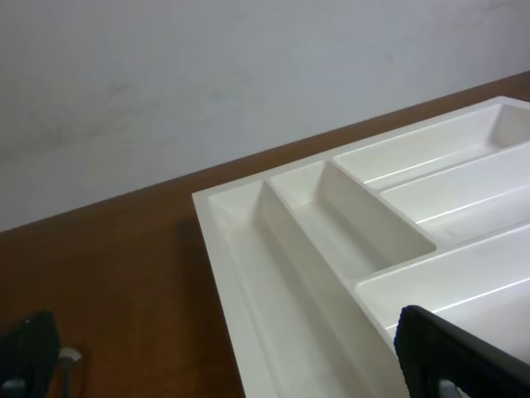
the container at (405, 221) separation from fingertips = 26cm
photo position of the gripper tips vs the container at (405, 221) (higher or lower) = lower
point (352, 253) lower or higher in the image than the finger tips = higher
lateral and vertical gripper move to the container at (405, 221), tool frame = right: 15cm, then down: 8cm
